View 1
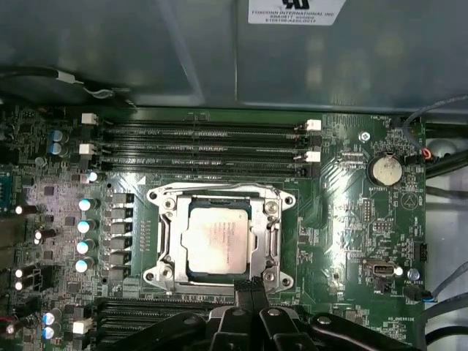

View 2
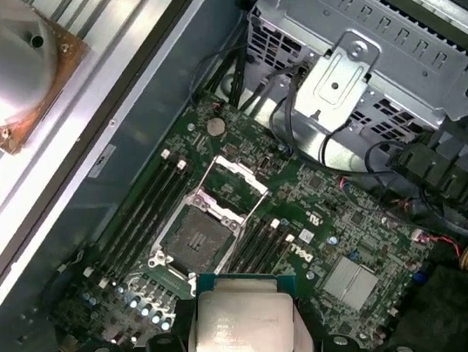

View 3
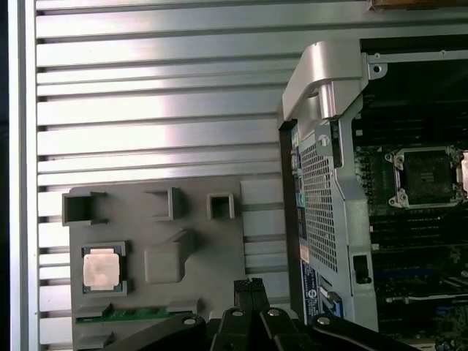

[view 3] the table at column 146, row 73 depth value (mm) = 386
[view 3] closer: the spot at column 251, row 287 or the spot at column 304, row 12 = spot at column 251, row 287
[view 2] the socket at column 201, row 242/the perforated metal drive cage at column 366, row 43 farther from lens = socket
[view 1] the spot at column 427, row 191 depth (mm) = 213
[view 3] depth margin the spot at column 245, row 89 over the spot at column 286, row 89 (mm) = 87
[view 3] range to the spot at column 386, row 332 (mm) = 344
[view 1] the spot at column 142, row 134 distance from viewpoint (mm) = 203
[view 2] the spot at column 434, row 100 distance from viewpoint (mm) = 298
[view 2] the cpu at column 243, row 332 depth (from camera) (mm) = 151
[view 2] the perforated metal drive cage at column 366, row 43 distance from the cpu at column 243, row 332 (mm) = 262
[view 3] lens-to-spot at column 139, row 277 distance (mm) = 361
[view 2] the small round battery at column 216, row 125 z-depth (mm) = 374
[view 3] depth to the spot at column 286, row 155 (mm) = 359
